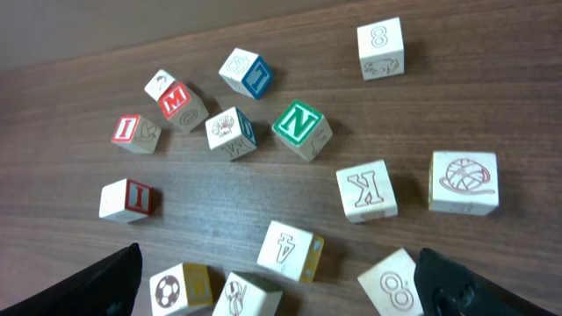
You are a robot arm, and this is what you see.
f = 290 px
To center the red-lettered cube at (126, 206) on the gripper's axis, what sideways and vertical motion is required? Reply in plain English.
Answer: The in-plane displacement from the gripper axis to the red-lettered cube at (126, 206) amounts to 13.2 cm left and 6.9 cm down.
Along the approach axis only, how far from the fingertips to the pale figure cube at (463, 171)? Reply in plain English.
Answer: Ignoring sideways offset, the pale figure cube at (463, 171) is ahead of the fingertips along the tool axis by 6.5 cm.
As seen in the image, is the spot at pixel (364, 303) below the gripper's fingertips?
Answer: Yes.
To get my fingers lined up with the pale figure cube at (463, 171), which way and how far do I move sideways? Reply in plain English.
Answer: The off-center distance of the pale figure cube at (463, 171) from the gripper centerline is 10.0 cm right.
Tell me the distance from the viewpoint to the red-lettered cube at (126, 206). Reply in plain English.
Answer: The estimated depth of the red-lettered cube at (126, 206) from the camera is 24.4 cm.
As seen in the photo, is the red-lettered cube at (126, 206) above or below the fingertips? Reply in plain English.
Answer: The red-lettered cube at (126, 206) appears above the fingertips in the photo.
